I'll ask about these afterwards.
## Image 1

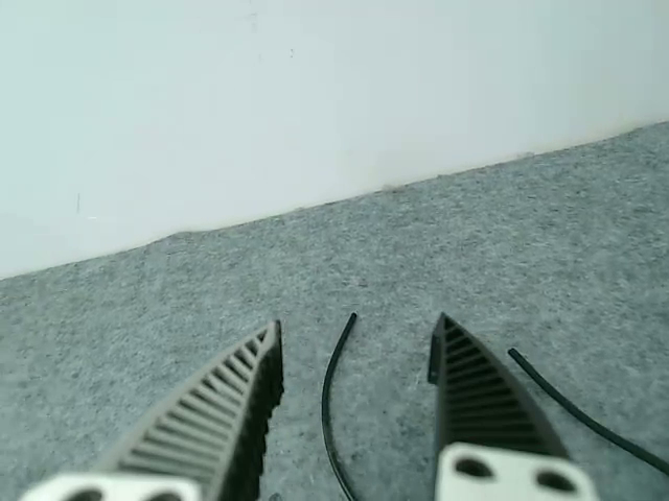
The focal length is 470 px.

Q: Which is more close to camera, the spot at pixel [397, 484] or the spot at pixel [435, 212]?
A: spot at pixel [397, 484]
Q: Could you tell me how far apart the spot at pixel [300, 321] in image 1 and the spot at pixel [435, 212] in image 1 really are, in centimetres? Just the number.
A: 14.2
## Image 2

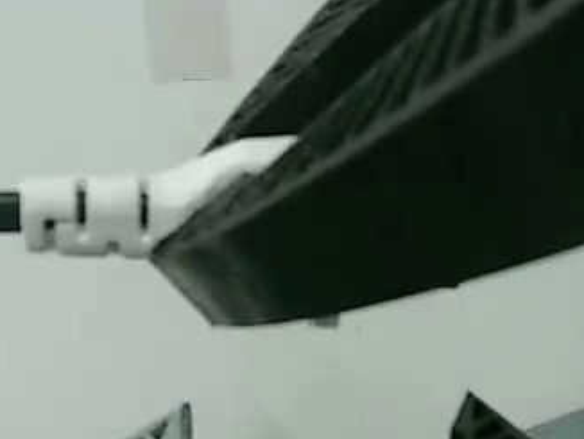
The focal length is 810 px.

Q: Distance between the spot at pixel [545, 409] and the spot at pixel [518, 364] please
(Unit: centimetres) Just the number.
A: 5.3
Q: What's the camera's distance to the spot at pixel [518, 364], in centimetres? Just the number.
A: 67.9
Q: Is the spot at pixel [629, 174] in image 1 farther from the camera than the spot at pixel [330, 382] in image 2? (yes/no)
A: No
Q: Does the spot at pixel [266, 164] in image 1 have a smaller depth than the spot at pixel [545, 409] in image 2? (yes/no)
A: Yes
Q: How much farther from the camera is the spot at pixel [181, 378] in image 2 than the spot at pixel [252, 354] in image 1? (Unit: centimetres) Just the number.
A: 44.8
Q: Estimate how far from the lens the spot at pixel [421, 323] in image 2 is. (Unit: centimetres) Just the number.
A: 63.5
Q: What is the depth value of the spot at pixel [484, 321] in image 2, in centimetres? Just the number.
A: 66.1
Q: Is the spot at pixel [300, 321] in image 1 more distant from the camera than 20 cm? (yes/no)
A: Yes
